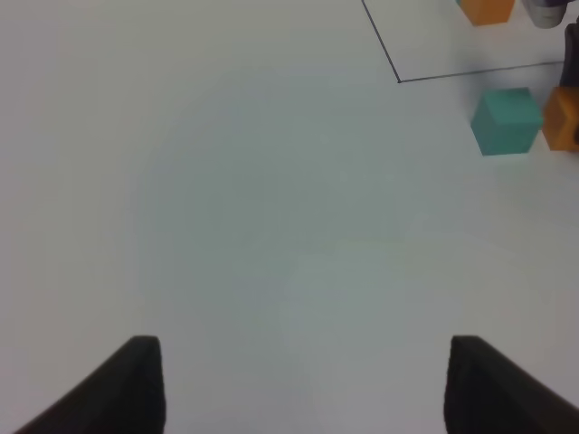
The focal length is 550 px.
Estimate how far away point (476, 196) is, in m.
0.452
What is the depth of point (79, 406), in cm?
8.9
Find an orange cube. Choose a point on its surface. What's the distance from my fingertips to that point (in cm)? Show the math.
Where the fingertips would meet: at (309, 354), depth ≈ 12.4 cm
Orange cube: at (562, 108), depth ≈ 46.6 cm
Forward = object depth - fingertip depth = 46.6 - 12.4 = 34.2 cm
Right of the fingertips ≈ 22.2 cm
Down from the fingertips ≈ -12.4 cm
Straight-line distance = √(forward² + right² + down²) = √(34.2² + 22.2² + (-12.4)²) = 42.6 cm
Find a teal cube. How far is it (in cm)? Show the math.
Pixel: (507, 121)
Opposite edges: (471, 123), (541, 119)
Apparent size = √((541 - 471)² + (123 - 119)²) = 70 px
Real size ≈ 6.1 cm
Depth = focal length × real size / apparent size = 550 × 6.1 / 70 = 47.9 cm
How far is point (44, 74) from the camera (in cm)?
53.4
